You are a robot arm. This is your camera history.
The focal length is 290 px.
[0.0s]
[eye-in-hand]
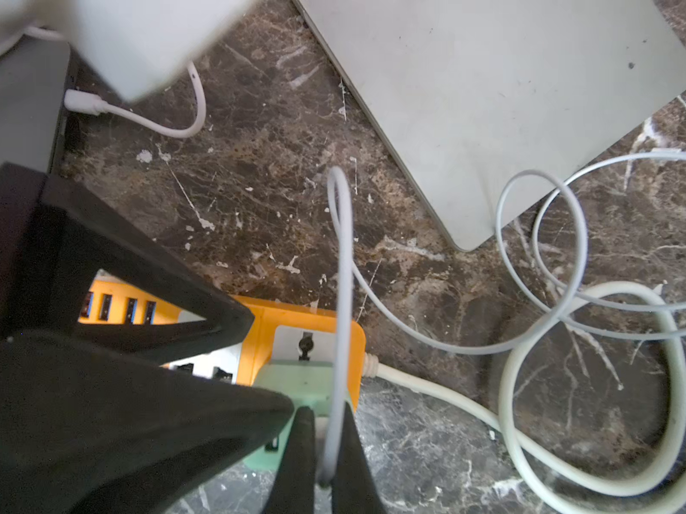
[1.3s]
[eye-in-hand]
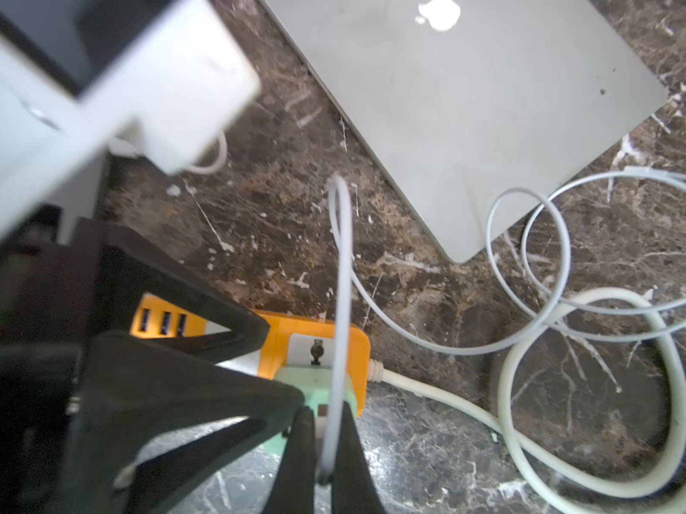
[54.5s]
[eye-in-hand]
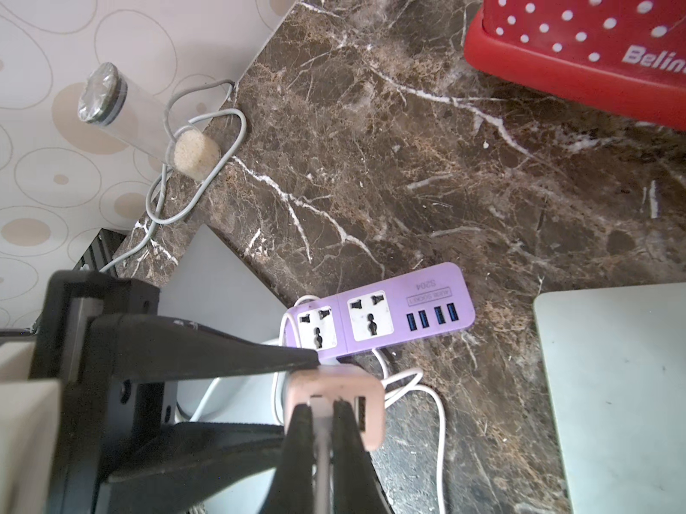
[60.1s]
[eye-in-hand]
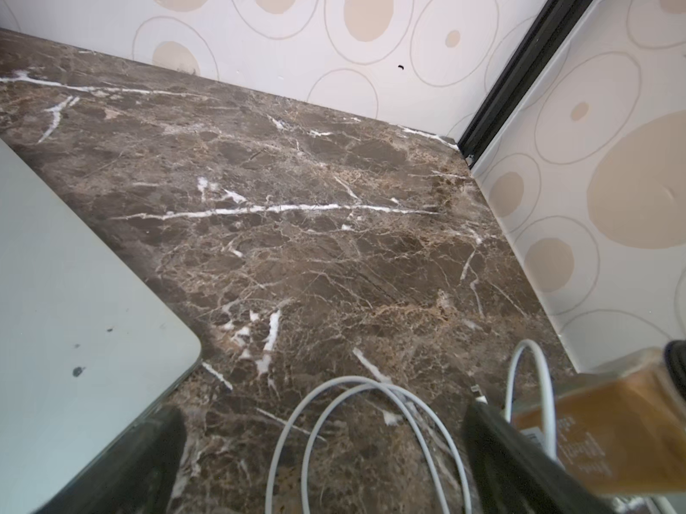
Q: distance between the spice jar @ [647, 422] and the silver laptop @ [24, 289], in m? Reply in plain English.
Around 0.288 m, point to point.
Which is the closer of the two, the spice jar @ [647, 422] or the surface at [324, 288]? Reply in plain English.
It's the spice jar @ [647, 422].
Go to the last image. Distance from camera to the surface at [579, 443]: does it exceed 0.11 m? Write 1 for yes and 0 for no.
1
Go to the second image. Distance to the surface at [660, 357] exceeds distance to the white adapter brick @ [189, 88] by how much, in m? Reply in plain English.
My estimate is 0.163 m.
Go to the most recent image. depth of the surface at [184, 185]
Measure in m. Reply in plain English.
Looks like 0.225 m.
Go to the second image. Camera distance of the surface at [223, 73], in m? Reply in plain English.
The surface at [223, 73] sits about 0.059 m away.
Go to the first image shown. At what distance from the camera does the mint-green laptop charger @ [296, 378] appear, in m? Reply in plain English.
0.118 m.
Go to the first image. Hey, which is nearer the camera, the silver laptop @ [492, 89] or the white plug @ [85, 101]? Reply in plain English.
It's the white plug.
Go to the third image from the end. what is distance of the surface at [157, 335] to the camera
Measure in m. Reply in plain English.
Close to 0.162 m.
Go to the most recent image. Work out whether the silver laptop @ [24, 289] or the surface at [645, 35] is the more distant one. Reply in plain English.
That's the surface at [645, 35].
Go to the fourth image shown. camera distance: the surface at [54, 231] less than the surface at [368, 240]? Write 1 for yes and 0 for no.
1
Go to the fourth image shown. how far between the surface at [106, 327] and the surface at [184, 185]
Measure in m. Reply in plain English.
It's about 0.124 m.
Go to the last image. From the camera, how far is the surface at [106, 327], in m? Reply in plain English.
About 0.139 m from the camera.
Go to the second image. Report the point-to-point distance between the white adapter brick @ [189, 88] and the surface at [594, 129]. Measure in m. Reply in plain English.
Around 0.279 m, point to point.
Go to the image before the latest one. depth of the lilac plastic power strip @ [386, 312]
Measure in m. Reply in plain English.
Roughly 0.242 m from the viewpoint.
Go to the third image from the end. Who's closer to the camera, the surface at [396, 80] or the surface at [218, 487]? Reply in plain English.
Should be the surface at [218, 487].
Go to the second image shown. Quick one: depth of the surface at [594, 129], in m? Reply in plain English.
Approximately 0.225 m.
